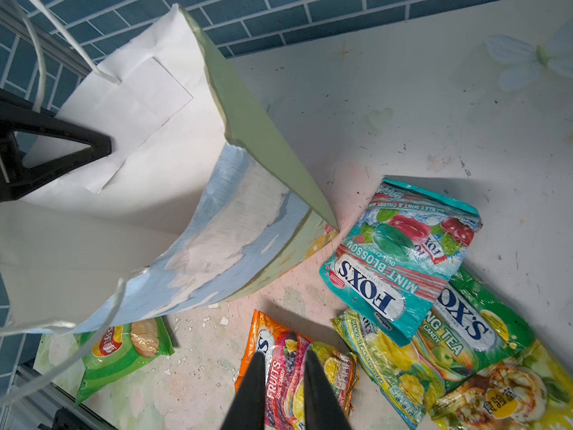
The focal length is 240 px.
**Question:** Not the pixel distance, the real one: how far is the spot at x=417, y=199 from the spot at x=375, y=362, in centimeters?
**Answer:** 18.3

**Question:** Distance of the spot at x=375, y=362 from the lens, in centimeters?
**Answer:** 27.6

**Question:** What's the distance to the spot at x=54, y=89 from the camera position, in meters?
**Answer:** 0.582

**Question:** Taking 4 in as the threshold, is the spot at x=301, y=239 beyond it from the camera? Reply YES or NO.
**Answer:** YES

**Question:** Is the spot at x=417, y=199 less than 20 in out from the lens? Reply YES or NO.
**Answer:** YES

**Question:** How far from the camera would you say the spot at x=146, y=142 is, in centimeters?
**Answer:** 21.6

